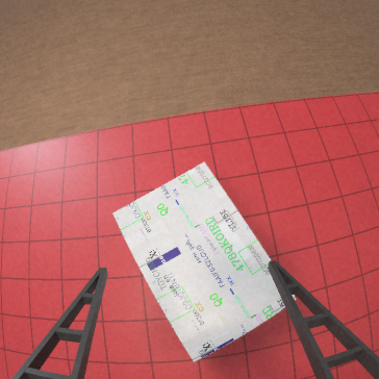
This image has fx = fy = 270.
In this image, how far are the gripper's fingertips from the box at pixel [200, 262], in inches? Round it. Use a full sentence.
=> The straight-line distance between the gripper tips and the box at pixel [200, 262] is 5 inches.
